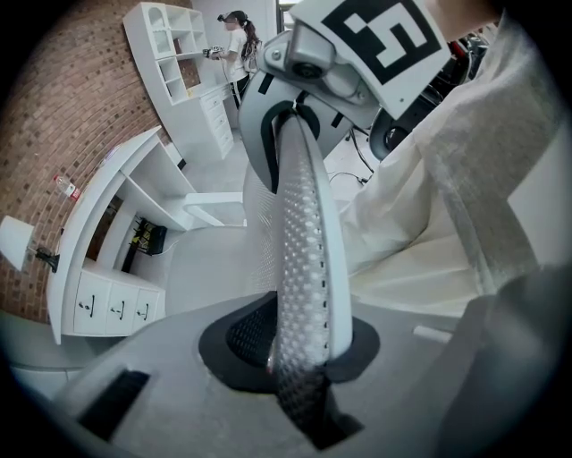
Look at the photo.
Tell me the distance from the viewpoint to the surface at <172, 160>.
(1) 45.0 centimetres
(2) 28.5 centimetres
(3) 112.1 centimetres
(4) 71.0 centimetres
(4)
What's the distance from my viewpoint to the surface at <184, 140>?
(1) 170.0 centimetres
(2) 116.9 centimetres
(2)
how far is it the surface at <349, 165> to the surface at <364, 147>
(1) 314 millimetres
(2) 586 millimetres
(2)
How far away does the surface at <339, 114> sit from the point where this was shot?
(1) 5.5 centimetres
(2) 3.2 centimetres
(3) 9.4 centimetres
(3)
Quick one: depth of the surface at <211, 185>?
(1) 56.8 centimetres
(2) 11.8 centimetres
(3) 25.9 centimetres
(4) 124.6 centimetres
(4)
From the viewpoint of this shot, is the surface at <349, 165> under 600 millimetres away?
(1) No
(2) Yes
(1)
